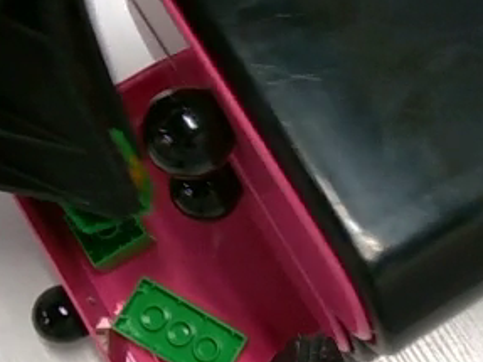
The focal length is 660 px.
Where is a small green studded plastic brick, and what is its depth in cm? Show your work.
Pixel: (164, 324)
Opposite edges: (164, 360), (195, 307)
Apparent size = sqrt((195 - 164)^2 + (360 - 307)^2) = 61 px
Actual size: about 3.1 cm
Distance = focal length * actual size / apparent size = 660 * 3.1 / 61 = 33.5 cm
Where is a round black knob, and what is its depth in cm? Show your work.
Pixel: (187, 127)
Opposite edges: (172, 94), (202, 174)
Apparent size = sqrt((202 - 172)^2 + (174 - 94)^2) = 85 px
Actual size: about 2.8 cm
Distance = focal length * actual size / apparent size = 660 * 2.8 / 85 = 21.7 cm
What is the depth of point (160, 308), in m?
0.34
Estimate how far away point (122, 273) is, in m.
0.35
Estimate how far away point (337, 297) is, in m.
0.21
